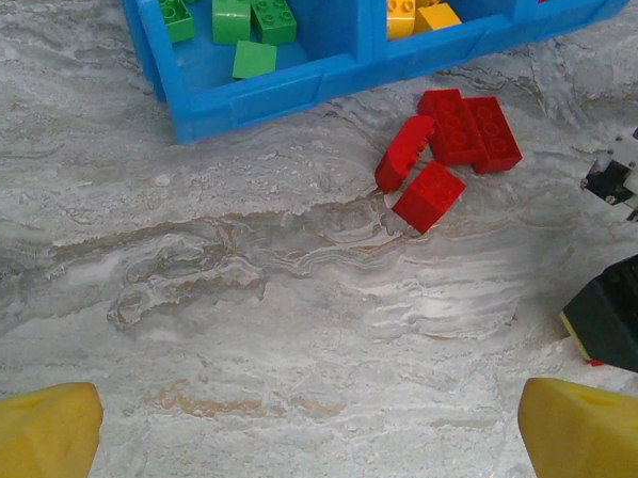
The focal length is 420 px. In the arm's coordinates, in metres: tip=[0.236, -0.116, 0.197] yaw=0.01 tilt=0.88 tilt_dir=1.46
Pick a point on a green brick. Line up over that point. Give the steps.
Green brick: pixel (273, 21)
Going straight down, the gripper lands at: (266, 424)
Gap right in the picture ≈ -0.008 m
Gap up in the picture ≈ 0.315 m
Picture right, in the arm's axes = (cos(yaw), sin(yaw)) = (cos(0.01), sin(0.01)) = (1.000, 0.010)
Picture up, in the arm's axes = (-sin(yaw), cos(yaw)) = (-0.010, 1.000)
Move = gap right × picture right + gap up × picture up = -0.008 × (1.000, 0.010) + 0.315 × (-0.010, 1.000) = (-0.011, 0.315) m
New position = tip + move = (0.236, -0.116) + (-0.011, 0.315) = (0.225, 0.199) m
Length of the move = √((-0.011)² + 0.315²) = 0.315 m
Already lined up (within 0.02 m)? 0.315 ≥ 0.02, so no
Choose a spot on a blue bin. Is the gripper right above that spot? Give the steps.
Blue bin: pixel (343, 54)
Going straight down, the gripper lands at: (266, 424)
Gap right in the picture ≈ 0.044 m
Gap up in the picture ≈ 0.251 m
Picture right, in the arm's axes = (cos(yaw), sin(yaw)) = (cos(0.01), sin(0.01)) = (1.000, 0.010)
Picture up, in the arm's axes = (-sin(yaw), cos(yaw)) = (-0.010, 1.000)
Move = gap right × picture right + gap up × picture up = 0.044 × (1.000, 0.010) + 0.251 × (-0.010, 1.000) = (0.041, 0.251) m
New position = tip + move = (0.236, -0.116) + (0.041, 0.251) = (0.277, 0.135) m
Length of the move = √(0.041² + 0.251²) = 0.254 m
Lined up (within 0.02 m)? 0.254 ≥ 0.02, so no
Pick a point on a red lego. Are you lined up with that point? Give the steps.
Red lego: pixel (401, 155)
Going straight down, the gripper lands at: (266, 424)
Gap right in the picture ≈ 0.092 m
Gap up in the picture ≈ 0.185 m
Picture right, in the arm's axes = (cos(yaw), sin(yaw)) = (cos(0.01), sin(0.01)) = (1.000, 0.010)
Picture up, in the arm's axes = (-sin(yaw), cos(yaw)) = (-0.010, 1.000)
Move = gap right × picture right + gap up × picture up = 0.092 × (1.000, 0.010) + 0.185 × (-0.010, 1.000) = (0.090, 0.186) m
New position = tip + move = (0.236, -0.116) + (0.090, 0.186) = (0.326, 0.070) m
Length of the move = √(0.090² + 0.186²) = 0.207 m
Lined up (within 0.02 m)? 0.207 ≥ 0.02, so no
